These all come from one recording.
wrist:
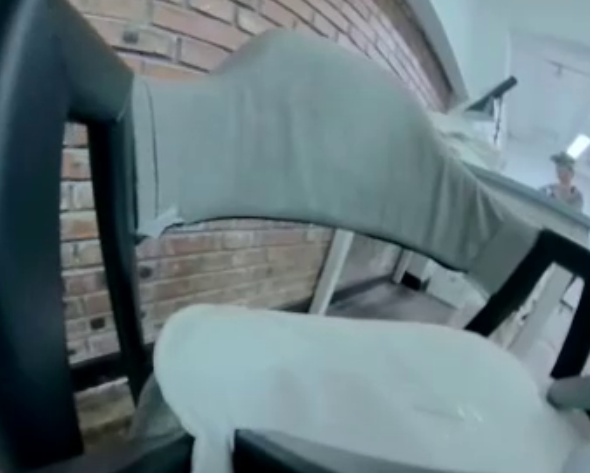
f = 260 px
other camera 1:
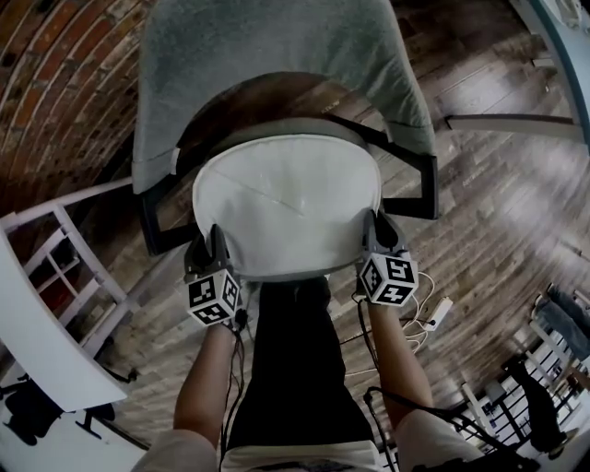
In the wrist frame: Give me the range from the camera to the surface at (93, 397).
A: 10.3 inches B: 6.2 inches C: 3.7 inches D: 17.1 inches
D

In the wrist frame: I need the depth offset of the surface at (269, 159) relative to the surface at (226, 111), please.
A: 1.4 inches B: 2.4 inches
B

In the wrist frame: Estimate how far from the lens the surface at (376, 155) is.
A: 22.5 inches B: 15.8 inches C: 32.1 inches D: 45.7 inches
B

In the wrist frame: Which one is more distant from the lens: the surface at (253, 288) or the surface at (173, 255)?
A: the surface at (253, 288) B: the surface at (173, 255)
A

